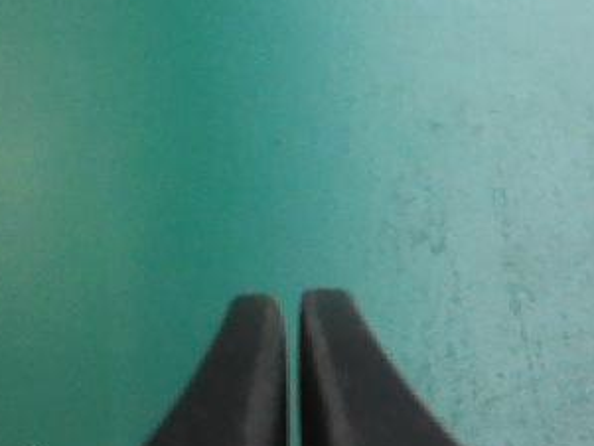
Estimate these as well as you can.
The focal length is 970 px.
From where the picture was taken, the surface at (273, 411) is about 0.09 m away.
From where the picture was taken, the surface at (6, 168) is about 0.42 m away.
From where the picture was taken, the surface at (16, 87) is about 0.43 m away.
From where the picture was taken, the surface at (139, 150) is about 0.42 m away.
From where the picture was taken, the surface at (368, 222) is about 0.39 m away.
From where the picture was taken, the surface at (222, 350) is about 0.10 m away.
